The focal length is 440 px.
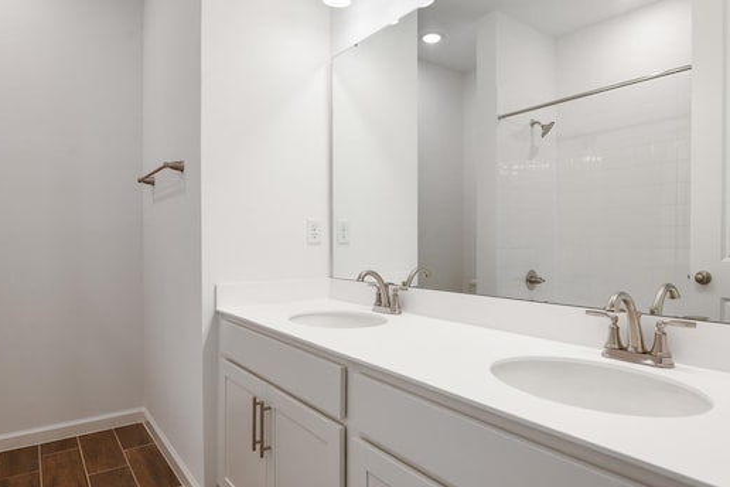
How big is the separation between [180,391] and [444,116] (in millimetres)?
1595

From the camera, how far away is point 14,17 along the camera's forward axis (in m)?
2.26

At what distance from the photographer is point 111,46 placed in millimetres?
2496

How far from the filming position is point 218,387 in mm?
1722

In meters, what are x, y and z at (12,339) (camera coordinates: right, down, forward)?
(-1.76, 0.48, 2.23)

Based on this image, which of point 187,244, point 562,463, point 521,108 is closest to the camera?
point 562,463

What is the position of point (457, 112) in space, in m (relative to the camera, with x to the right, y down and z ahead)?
(0.32, -0.45, 1.55)

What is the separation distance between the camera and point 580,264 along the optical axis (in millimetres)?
1181

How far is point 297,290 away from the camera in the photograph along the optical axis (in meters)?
1.95

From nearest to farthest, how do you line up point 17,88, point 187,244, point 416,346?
1. point 416,346
2. point 187,244
3. point 17,88

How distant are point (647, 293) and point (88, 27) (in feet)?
9.39

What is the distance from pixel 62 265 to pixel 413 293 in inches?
75.1

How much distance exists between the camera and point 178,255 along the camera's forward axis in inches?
76.0

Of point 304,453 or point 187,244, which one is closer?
point 304,453

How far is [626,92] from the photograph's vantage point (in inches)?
43.5

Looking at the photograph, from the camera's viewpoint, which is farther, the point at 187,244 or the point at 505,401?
the point at 187,244

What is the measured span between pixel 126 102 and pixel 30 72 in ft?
1.42

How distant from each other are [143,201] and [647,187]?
8.08 feet

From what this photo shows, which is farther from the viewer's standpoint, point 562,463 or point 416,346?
point 416,346

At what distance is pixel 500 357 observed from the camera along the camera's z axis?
1020mm

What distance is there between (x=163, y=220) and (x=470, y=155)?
1.50 m

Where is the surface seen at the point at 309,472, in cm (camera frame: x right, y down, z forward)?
(-15, 62, 118)

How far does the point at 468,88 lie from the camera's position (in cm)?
151
